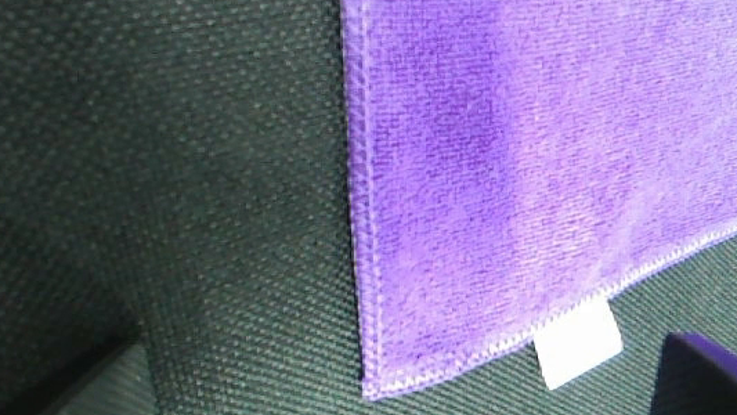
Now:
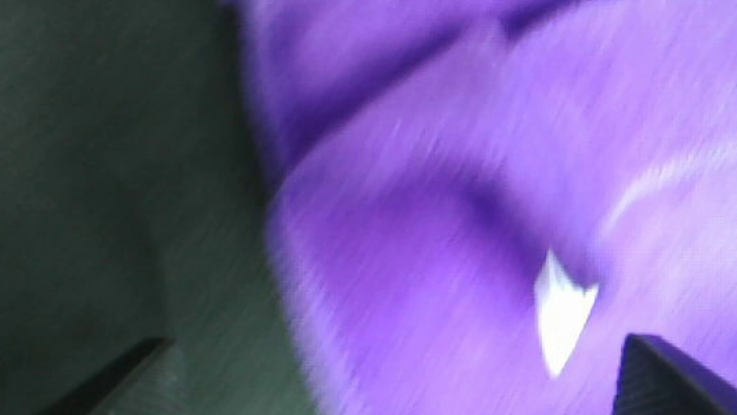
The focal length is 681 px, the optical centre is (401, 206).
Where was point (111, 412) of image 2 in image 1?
on the gripper
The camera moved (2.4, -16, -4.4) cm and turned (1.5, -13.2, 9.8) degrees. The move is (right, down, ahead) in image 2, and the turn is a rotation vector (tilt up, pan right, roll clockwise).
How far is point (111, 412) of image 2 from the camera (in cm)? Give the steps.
Match in image 1: it moves with the camera, so can't triangulate
Depth by eye ~ 9.1 cm
